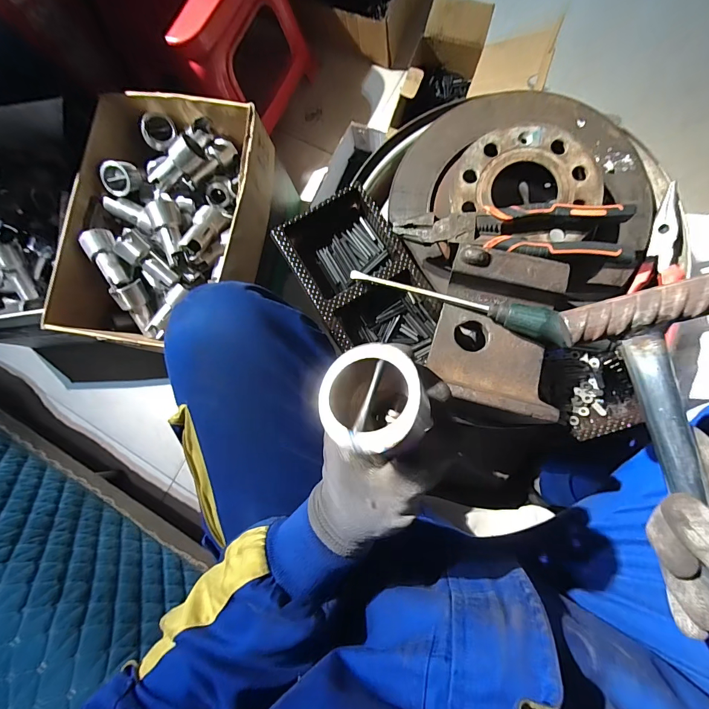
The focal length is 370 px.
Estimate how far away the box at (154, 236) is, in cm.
59.4
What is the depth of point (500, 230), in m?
0.350
